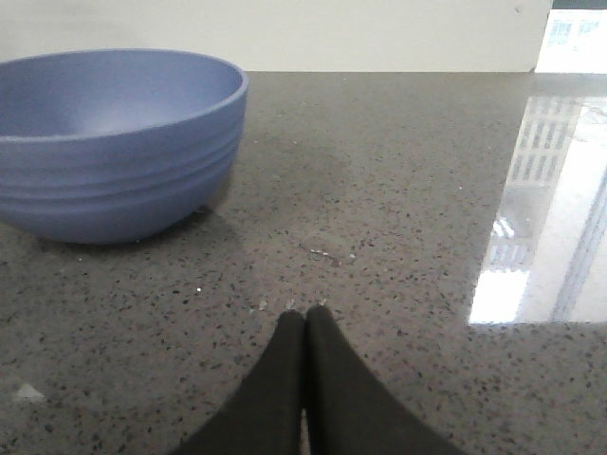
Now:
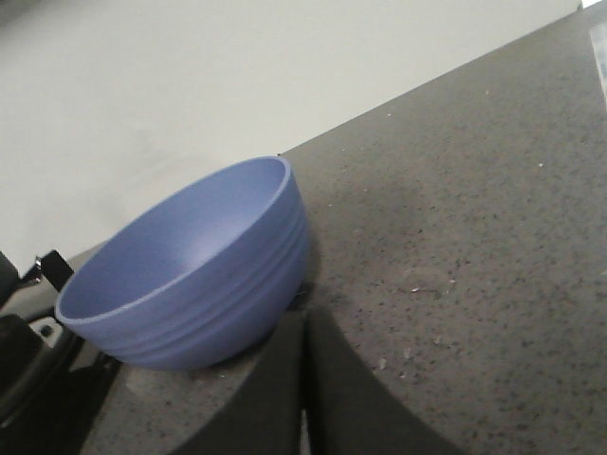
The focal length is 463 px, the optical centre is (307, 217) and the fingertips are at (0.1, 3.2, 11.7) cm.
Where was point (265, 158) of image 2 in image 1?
[219, 61]
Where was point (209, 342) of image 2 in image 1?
[86, 217]
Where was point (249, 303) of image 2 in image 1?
[151, 196]
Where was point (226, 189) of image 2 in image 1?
[161, 72]
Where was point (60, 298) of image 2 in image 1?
out of view
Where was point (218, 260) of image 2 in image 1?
[142, 136]
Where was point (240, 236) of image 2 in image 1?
[175, 121]
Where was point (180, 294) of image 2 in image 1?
[83, 153]
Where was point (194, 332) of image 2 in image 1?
[77, 199]
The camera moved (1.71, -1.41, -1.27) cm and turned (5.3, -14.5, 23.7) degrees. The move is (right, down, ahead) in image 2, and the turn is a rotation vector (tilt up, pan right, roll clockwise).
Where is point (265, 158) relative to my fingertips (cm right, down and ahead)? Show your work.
Same point in image 1: (219, 61)
Lens distortion: small
Corrected for the turn = (219, 61) rotated by (-5.3, 14.5, -23.7) degrees = (291, 133)
Shift in x = 291 - 265 = 26 px
Pixels from centre = 291 - 307 = -16 px
Depth = (focal length * move right - pixels from centre * move ahead) / shift = (463 * 1.71 - (-16) * (-1.27)) / 26 = (791.73 - 20.32) / 26 = 771.41 / 26 = 29.7 cm
Right of the camera = (x - centre x) * depth / focal length = (265 - 307) * 29.7 / 463 = -2.7 cm
Down from the camera = (y - centre y) * depth / focal length = (158 - 217) * 29.7 / 463 = -3.8 cm
Offset = (right, down, depth) - fingertips = (-2.7, -3.8, 29.7) - (0.1, 3.2, 11.7) = (-2.8, -7.0, 18.0) cm
Between the fingers? no
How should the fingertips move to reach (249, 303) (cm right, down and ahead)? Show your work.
Same point in image 1: (151, 196)
Lens distortion: small
Corrected for the turn = (151, 196) rotated by (-5.3, 14.5, -23.7) degrees = (283, 276)
Shift in x = 283 - 249 = 34 px
Pixels from centre = 283 - 307 = -24 px
Depth = (focal length * move right - pixels from centre * move ahead) / shift = (463 * 1.71 - (-24) * (-1.27)) / 34 = (791.73 - 30.48) / 34 = 761.25 / 34 = 22.4 cm
Right of the camera = (x - centre x) * depth / focal length = (249 - 307) * 22.4 / 463 = -2.8 cm
Down from the camera = (y - centre y) * depth / focal length = (303 - 217) * 22.4 / 463 = 4.2 cm
Offset = (right, down, depth) - fingertips = (-2.8, 4.2, 22.4) - (0.1, 3.2, 11.7) = (-2.9, 1.0, 10.7) cm
Between the fingers? no
